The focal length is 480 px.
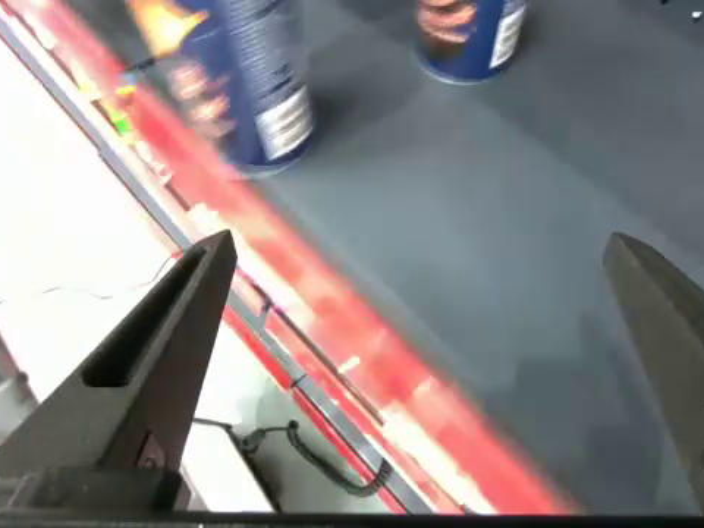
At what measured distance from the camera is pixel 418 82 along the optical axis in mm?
311

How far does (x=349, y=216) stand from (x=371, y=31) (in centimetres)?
15.5

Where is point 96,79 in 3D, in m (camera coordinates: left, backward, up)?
(0.176, -0.345, 0.127)

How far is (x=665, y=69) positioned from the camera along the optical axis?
31.0 centimetres

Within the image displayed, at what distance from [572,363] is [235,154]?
7.87 inches

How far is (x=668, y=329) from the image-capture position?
92 mm

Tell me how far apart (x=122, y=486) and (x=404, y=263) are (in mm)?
195

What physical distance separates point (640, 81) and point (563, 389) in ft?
0.72

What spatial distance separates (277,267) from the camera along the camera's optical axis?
0.851 feet

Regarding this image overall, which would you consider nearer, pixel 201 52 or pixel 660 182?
pixel 201 52

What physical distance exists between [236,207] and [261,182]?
0.065 ft

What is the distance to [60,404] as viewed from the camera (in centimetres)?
7.6

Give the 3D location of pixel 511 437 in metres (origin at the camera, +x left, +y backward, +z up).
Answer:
(-0.070, -0.208, -0.076)

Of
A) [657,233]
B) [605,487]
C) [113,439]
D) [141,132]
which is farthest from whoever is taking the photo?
[141,132]

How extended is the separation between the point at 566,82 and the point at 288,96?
0.19 metres

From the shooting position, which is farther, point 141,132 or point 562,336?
point 141,132

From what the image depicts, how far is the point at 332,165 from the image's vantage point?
0.926 feet

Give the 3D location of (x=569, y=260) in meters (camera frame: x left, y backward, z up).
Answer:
(-0.114, -0.247, 0.002)

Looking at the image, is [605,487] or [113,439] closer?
[113,439]

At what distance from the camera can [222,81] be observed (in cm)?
21.0

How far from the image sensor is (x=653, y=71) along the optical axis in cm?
31.0

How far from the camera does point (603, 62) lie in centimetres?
31.5

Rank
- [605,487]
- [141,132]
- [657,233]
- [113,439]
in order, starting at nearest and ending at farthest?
[113,439]
[605,487]
[657,233]
[141,132]
